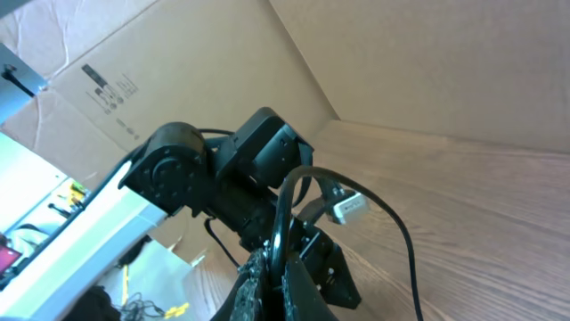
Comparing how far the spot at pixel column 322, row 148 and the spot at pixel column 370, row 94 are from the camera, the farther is the spot at pixel column 322, row 148.
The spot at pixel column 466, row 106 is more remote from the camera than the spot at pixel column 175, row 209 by 355 millimetres.
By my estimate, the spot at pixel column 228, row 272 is 874 millimetres from the camera.
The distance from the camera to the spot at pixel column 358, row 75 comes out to 830 millimetres.
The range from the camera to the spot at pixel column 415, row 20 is 564 millimetres.
